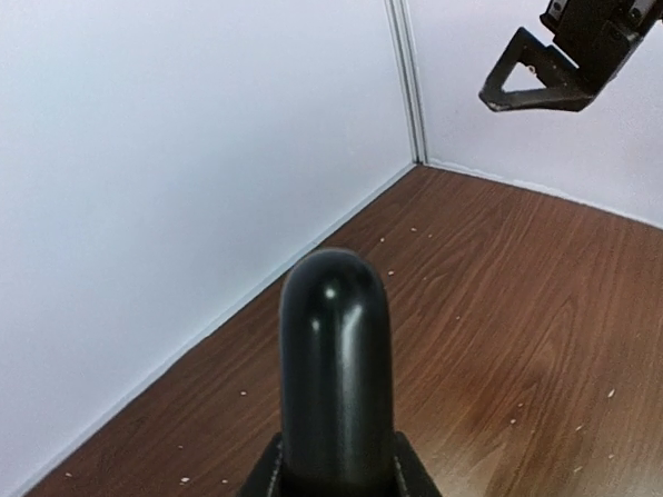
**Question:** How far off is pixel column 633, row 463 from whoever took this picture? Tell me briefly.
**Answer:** It's 25.1 centimeters away.

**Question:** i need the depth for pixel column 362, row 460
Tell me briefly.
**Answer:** Depth: 6.3 centimeters.

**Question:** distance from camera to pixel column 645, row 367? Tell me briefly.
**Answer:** The camera is 32.3 centimeters from pixel column 645, row 367.

